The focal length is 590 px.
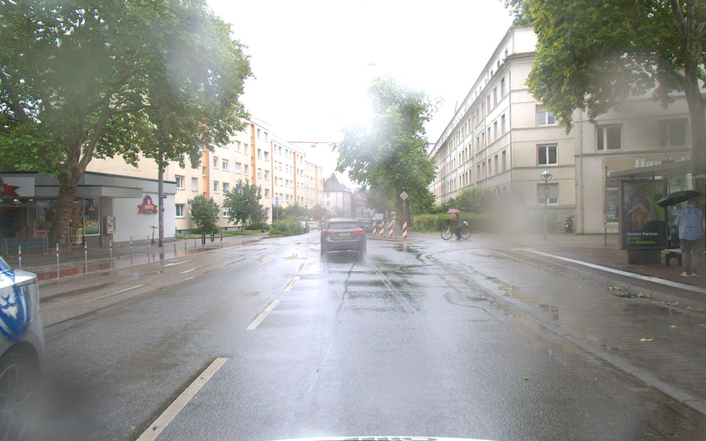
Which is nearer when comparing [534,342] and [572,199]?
[534,342]

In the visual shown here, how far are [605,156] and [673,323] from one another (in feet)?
101

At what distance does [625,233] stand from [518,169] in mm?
32099

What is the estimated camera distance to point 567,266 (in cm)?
1658

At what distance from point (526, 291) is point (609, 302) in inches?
87.6

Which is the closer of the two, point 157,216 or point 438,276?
point 438,276

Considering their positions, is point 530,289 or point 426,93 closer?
point 530,289

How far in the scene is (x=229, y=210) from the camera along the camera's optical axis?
70.9 m

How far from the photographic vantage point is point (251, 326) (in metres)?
8.44

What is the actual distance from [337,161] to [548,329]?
59552 mm

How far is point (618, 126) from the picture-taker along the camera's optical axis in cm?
3696

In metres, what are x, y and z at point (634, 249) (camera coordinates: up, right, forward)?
(-0.86, 7.70, 16.60)

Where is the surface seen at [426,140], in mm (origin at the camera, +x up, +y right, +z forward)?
(7901, 7329, 64084)

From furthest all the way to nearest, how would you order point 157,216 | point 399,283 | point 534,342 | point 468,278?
point 157,216, point 399,283, point 468,278, point 534,342

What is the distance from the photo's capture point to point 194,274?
16773mm

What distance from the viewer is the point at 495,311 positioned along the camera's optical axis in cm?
1021

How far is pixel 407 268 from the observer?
37.3m

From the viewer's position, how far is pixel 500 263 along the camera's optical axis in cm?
1888

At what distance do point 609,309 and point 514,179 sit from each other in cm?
3895

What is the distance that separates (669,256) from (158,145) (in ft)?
113

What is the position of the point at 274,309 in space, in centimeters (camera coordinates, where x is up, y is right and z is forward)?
(-150, -143, 1011)

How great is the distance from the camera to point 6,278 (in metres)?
3.97

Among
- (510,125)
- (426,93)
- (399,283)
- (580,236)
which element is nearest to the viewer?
(580,236)
